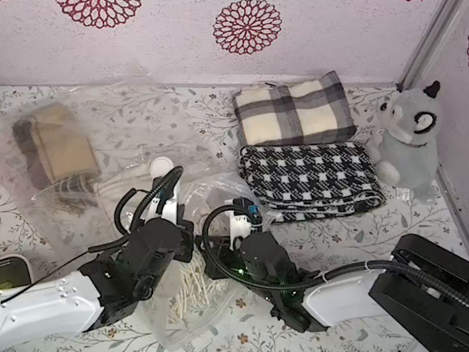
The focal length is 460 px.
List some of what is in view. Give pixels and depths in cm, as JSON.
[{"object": "grey cream plaid scarf", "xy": [317, 108], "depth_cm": 109.9}, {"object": "grey plush toy", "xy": [403, 145], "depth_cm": 96.2}, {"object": "brown beige scarf", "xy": [52, 141], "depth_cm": 105.5}]
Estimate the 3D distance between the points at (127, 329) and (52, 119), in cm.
49.5
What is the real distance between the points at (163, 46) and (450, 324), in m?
0.89
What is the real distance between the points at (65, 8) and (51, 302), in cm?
75.1
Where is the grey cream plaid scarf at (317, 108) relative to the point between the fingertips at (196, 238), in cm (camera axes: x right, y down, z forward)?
30.0, -26.1, 19.9
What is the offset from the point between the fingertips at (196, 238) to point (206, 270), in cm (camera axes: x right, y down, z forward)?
1.2, 3.7, -8.9
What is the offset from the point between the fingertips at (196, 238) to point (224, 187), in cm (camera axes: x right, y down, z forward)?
4.5, -10.8, -8.2
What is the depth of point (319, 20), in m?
1.13
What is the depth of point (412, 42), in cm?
117.1
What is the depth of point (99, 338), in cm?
83.8
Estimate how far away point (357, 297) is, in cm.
57.2
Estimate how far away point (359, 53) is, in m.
1.22
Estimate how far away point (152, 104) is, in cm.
120.7
